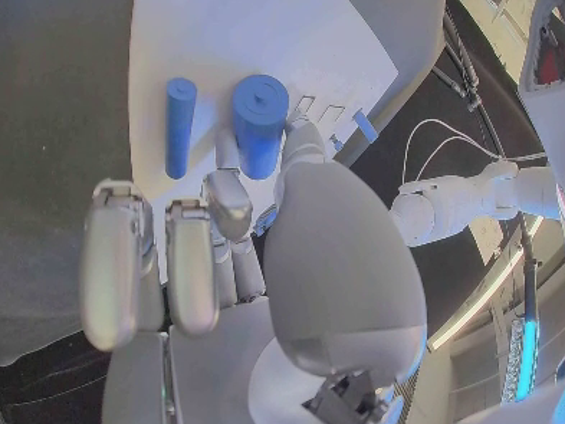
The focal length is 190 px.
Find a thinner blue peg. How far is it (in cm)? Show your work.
Location: (180, 124)
Opposite edges: (179, 179), (182, 78)
Apparent size = √((182 - 179)² + (179 - 78)²) = 101 px
True size ≈ 4.9 cm
Distance = focal length · true size / apparent size = 190 · 4.9 / 101 = 9.2 cm
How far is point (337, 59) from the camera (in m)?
0.15
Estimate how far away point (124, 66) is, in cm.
6.3
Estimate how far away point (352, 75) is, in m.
0.19
